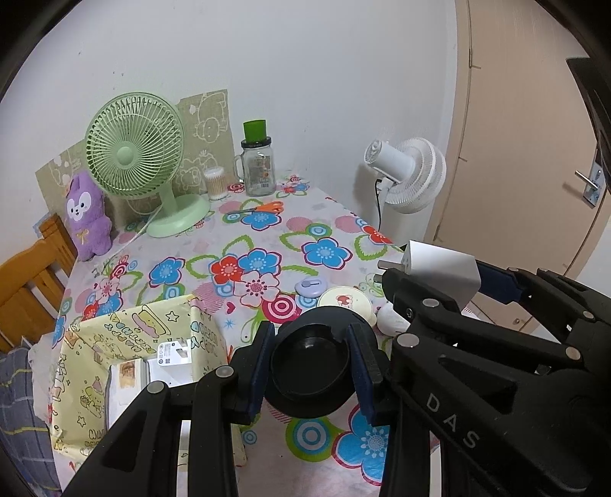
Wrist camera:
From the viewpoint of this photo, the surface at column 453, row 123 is 85.7 centimeters away.
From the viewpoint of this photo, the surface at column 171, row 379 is 22.4 centimeters away.
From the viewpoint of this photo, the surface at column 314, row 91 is 57.4 centimeters away.
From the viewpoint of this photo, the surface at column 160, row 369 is 23.2 centimeters away.
